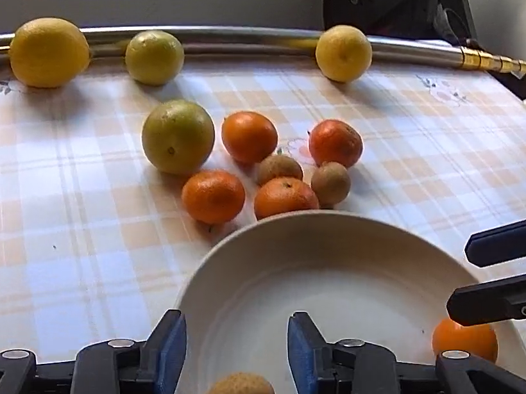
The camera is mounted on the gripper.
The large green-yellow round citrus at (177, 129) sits 0.284 meters from the camera.
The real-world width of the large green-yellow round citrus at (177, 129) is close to 0.044 meters.
